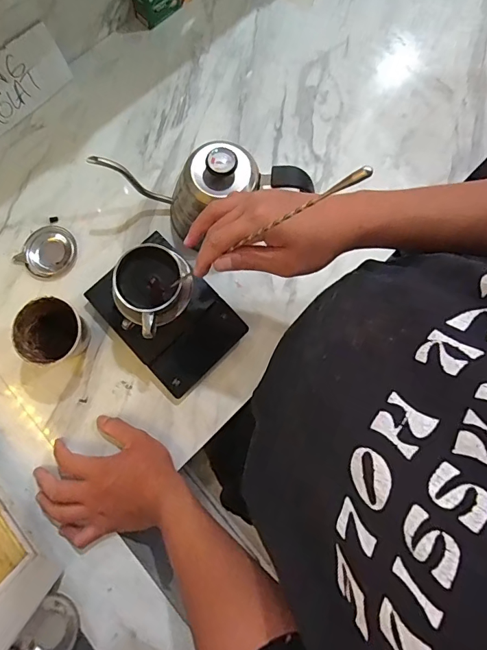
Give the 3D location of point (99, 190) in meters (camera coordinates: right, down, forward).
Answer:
(-0.211, -0.199, 0.579)

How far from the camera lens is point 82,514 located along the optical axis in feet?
1.66

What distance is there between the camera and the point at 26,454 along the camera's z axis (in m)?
0.54

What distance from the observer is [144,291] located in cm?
46.0

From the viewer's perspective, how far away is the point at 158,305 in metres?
0.45

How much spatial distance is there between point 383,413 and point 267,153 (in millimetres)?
476

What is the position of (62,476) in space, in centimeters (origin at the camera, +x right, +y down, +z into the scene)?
(-21.5, 17.2, 51.8)

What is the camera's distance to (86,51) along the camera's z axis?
1.955 feet

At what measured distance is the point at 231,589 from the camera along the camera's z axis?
37.8 centimetres

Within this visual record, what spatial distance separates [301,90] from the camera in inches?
24.99

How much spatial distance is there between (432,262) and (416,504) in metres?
0.19

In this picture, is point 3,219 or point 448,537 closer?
point 448,537

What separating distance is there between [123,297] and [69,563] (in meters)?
0.32

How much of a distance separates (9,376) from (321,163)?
52.8 centimetres

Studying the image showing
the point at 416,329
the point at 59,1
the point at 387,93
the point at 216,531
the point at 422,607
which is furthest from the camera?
the point at 387,93

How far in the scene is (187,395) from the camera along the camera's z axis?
56.1 centimetres

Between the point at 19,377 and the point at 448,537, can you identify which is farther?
the point at 19,377

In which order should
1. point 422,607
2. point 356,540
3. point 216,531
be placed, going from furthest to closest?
1. point 216,531
2. point 356,540
3. point 422,607

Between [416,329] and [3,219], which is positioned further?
[3,219]

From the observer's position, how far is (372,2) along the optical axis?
2.154 ft

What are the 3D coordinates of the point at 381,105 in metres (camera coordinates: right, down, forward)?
(0.217, -0.349, 0.641)

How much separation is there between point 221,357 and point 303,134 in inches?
14.07

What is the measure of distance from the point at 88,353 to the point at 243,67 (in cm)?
50.0
